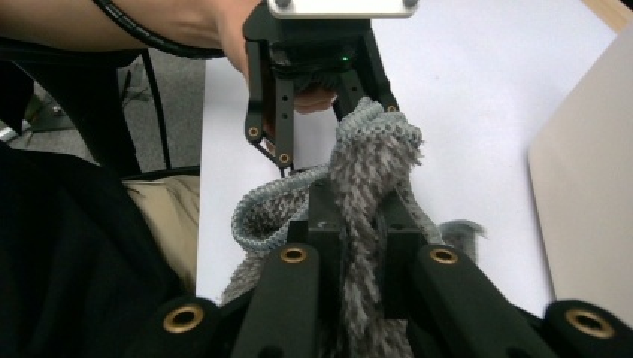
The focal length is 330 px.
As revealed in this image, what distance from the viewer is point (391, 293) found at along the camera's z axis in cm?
7.6

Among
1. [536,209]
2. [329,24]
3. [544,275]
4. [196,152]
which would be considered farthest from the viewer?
[196,152]

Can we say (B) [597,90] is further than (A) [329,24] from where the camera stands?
Yes

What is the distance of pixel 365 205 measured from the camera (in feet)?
0.277

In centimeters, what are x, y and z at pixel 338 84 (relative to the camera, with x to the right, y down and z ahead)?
(1.3, -5.7, 19.7)

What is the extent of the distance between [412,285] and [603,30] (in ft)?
1.725

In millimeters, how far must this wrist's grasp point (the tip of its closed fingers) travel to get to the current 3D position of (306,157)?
192

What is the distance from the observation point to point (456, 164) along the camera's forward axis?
298 millimetres

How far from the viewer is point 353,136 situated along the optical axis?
0.093 m

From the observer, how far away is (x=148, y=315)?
0.966 feet

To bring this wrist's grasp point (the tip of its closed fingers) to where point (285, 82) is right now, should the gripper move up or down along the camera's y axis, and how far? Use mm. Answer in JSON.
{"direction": "up", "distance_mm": 62}

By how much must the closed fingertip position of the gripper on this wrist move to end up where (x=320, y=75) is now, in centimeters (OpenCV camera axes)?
(-0.6, -6.9, 8.3)

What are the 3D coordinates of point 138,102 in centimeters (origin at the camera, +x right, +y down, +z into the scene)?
(-70.6, -30.5, 128.0)

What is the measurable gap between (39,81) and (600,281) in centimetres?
56.5

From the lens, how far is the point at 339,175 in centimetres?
9.1

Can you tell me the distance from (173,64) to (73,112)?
1088 mm

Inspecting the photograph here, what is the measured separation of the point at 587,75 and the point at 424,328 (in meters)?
0.254

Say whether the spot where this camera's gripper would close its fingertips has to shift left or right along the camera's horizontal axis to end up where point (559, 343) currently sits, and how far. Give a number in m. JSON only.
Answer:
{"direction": "right", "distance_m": 0.030}

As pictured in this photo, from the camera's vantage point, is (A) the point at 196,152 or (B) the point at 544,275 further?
(A) the point at 196,152

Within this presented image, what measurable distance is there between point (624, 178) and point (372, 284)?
192mm

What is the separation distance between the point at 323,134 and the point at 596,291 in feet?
0.756

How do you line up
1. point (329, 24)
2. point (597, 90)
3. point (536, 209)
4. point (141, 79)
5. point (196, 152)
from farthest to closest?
point (141, 79), point (196, 152), point (536, 209), point (597, 90), point (329, 24)

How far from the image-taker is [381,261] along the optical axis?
77 mm

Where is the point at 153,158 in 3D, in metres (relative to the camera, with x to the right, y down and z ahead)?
(-0.572, -0.070, 1.132)

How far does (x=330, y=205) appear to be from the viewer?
3.40 inches

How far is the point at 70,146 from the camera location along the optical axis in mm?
1168

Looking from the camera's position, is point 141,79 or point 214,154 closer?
point 214,154
